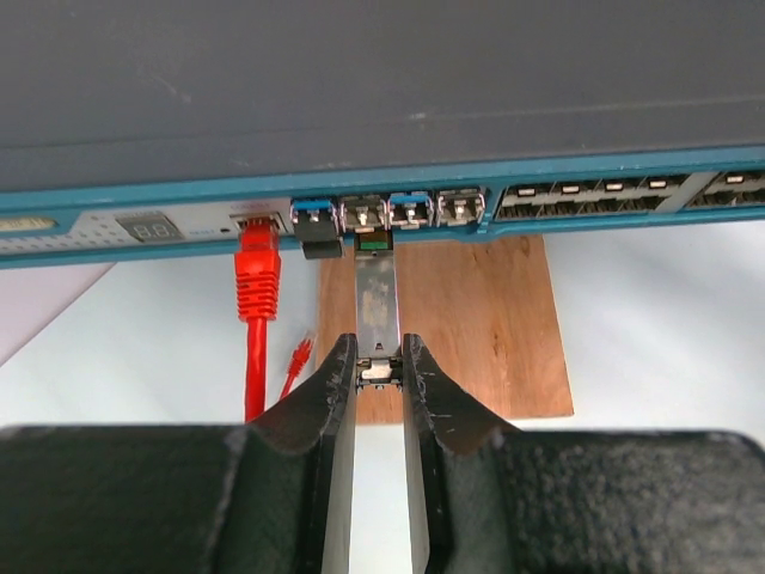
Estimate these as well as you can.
Comparing the port located at column 458, row 206 and the brown wooden board, the more distant object is the brown wooden board.
distance from the port located at column 458, row 206 to the brown wooden board located at column 479, row 304 is roughly thirty centimetres
